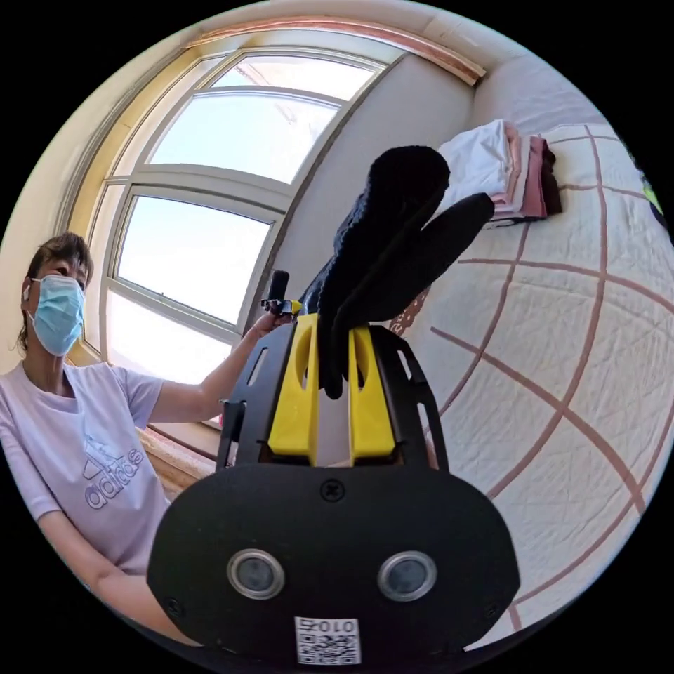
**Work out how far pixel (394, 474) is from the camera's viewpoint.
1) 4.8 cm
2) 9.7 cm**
1

